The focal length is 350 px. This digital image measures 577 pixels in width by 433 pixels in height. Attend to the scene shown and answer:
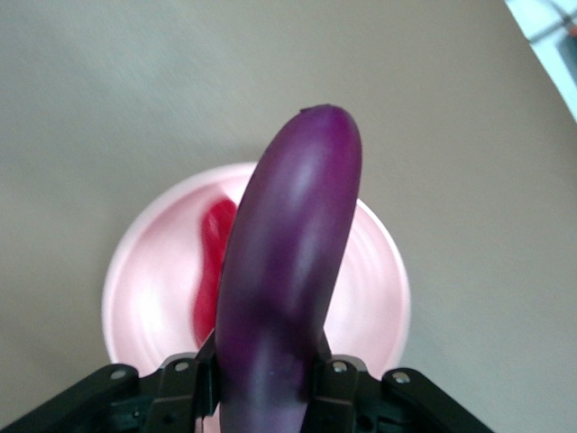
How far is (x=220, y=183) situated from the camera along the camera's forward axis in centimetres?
22.1

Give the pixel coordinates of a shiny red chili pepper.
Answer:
(214, 280)

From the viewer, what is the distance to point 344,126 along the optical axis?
10.1cm

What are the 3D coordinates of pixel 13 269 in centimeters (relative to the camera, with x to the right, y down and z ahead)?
(-18.2, 3.2, 22.6)

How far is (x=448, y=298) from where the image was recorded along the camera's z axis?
27.7 cm

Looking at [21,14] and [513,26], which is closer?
[21,14]

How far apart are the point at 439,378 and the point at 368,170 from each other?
183 mm

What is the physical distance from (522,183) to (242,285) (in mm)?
264

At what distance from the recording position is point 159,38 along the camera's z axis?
0.22 meters

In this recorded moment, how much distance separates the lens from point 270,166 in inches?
3.87

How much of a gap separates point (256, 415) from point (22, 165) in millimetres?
213

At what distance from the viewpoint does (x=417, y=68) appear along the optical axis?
247 mm

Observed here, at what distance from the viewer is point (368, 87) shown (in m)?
0.24

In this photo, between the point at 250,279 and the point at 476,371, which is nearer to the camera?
the point at 250,279

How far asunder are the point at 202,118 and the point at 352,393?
0.19 meters

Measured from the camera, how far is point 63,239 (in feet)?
0.75

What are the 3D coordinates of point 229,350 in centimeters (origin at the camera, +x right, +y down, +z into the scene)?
(-2.0, 4.2, 11.2)
